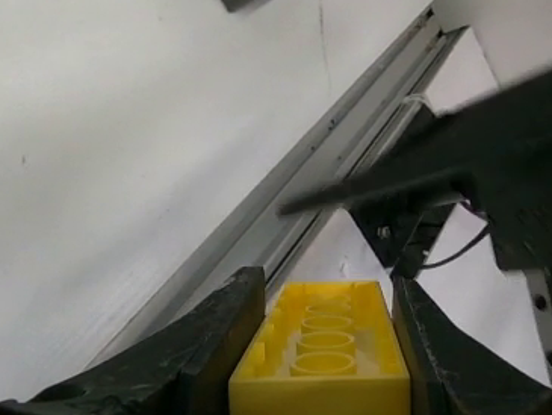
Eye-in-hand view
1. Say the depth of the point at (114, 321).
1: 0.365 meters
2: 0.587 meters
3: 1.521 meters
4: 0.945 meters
1
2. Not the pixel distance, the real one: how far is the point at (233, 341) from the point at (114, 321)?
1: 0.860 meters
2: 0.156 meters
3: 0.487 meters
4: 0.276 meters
4
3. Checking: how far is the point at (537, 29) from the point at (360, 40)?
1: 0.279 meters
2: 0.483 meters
1
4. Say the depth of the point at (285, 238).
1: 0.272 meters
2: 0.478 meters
2
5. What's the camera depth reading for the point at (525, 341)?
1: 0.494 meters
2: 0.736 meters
2
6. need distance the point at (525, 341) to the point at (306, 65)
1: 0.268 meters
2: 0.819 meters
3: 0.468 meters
3
